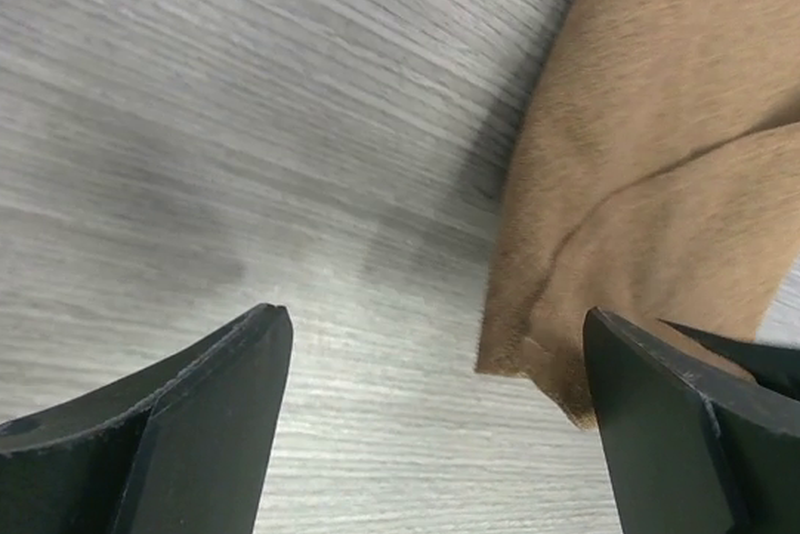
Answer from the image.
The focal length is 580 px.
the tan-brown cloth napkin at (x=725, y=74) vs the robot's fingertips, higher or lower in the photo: higher
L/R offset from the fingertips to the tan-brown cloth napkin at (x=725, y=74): 12.5 cm to the right
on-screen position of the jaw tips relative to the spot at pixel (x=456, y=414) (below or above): above
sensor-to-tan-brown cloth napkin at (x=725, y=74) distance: 25.2 cm
